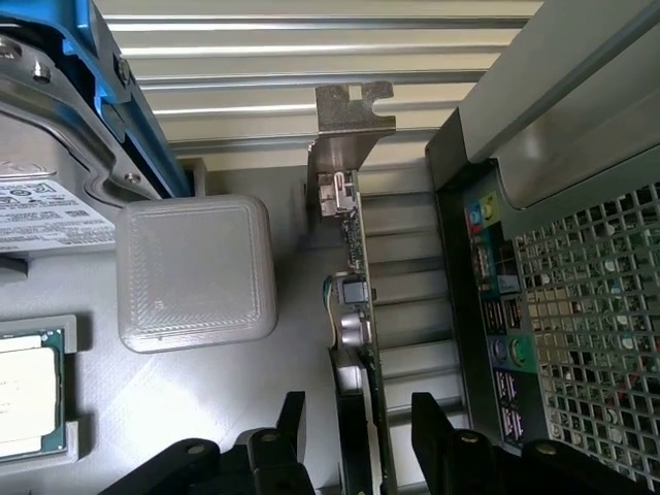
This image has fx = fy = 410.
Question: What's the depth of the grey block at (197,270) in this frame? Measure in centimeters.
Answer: 7.3 centimeters

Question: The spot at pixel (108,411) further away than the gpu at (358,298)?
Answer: yes

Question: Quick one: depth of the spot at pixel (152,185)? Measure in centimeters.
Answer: 13.6 centimeters

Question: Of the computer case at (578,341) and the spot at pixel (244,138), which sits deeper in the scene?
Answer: the spot at pixel (244,138)

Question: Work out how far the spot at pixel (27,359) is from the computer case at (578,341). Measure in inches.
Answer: 9.0 inches

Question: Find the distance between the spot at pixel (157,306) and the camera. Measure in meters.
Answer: 0.071 meters

